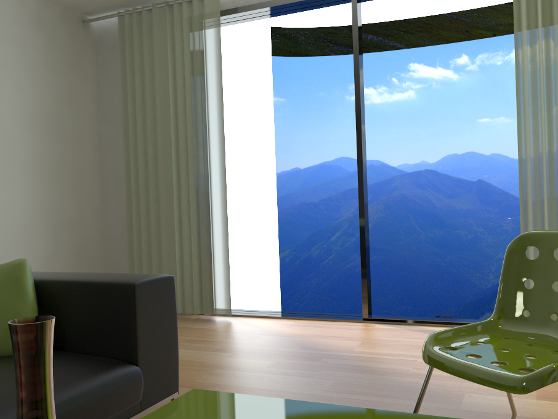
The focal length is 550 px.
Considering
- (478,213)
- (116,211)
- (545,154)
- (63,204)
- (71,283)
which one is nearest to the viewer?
(71,283)

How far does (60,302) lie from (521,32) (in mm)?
3106

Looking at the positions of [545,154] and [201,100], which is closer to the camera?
[545,154]

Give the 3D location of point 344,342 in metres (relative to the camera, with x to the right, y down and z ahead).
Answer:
(0.42, 0.84, 3.45)

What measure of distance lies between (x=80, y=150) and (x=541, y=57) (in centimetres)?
367

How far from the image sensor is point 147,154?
4662mm

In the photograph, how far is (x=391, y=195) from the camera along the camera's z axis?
10019 mm

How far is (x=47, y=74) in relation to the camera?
449 cm

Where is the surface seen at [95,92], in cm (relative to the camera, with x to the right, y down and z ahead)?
(-166, -105, 498)

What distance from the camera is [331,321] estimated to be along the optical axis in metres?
4.09

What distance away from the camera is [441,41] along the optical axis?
9705 millimetres

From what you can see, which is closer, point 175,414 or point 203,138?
point 175,414

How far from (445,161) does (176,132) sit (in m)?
6.43

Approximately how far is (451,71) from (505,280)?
28.0 feet

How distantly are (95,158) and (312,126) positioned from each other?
5848 mm

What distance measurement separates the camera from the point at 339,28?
10.2 m

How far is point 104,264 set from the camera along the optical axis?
16.4 ft

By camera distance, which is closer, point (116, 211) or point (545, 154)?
point (545, 154)

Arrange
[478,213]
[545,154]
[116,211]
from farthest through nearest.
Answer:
[478,213] > [116,211] > [545,154]

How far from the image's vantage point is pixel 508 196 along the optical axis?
9.28m

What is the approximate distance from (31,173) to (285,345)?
2.44 m

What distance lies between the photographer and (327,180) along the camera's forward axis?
10226 mm

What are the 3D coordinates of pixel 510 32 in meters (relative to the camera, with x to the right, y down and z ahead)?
(3.94, -3.01, 9.22)
